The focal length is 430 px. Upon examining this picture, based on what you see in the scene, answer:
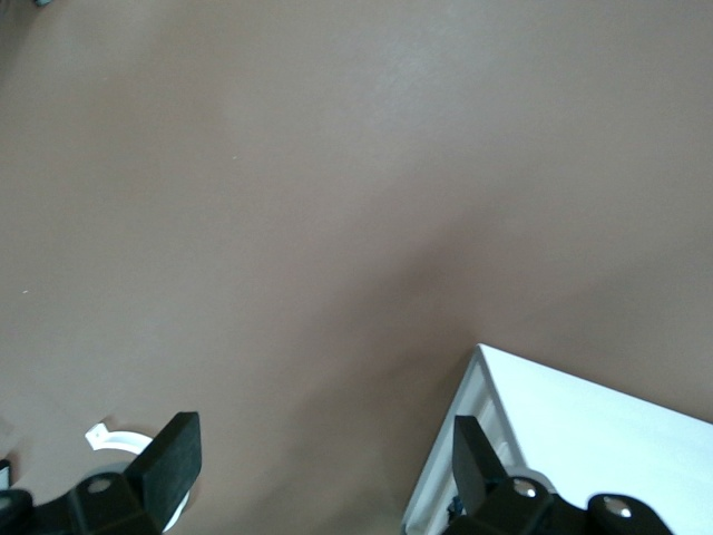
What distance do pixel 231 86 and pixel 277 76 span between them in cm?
5.0

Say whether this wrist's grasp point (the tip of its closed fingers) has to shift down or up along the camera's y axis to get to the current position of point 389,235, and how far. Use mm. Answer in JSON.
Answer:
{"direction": "up", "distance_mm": 96}

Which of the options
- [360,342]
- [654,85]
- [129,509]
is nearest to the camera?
[129,509]

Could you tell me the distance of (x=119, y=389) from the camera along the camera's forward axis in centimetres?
56.0

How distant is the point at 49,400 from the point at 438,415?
518mm

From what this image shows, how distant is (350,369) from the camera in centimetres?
51.4

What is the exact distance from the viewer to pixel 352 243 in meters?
0.470

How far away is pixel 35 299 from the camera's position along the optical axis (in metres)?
0.535

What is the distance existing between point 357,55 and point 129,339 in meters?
0.428

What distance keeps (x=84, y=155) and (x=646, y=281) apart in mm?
623

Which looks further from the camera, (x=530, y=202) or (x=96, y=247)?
(x=96, y=247)

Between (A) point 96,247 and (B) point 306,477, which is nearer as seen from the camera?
(A) point 96,247

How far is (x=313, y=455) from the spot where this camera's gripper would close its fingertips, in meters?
0.435

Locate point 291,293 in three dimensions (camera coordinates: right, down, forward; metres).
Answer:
(-0.078, 0.028, 0.494)

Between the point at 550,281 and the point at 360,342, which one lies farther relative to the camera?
the point at 360,342

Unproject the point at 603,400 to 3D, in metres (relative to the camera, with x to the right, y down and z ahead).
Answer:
(0.250, 0.135, 0.439)

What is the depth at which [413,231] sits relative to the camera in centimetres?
45.8

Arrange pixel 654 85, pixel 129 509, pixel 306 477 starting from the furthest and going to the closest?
1. pixel 306 477
2. pixel 654 85
3. pixel 129 509

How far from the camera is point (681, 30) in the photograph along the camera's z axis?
38.1 cm

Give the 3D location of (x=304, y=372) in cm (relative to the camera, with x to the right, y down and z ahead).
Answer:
(-6.6, 12.5, 52.3)

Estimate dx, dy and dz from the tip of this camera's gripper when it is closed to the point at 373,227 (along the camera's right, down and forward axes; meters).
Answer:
(0.026, -0.104, 0.299)

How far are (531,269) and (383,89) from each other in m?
0.240

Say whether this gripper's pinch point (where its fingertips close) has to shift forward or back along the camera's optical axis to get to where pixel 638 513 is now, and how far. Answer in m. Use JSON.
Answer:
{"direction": "back", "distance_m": 0.071}

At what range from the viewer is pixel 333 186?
0.454 m

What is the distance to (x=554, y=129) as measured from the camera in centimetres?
41.5

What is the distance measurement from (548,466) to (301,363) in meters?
0.306

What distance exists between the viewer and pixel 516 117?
0.416 metres
